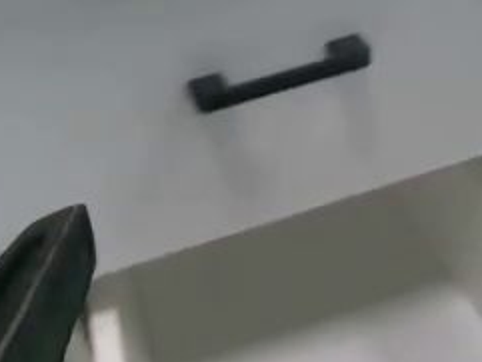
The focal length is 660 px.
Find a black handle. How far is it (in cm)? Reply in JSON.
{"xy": [347, 49], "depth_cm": 35.1}
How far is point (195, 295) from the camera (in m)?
0.619
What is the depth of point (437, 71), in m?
0.391
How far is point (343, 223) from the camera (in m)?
0.670
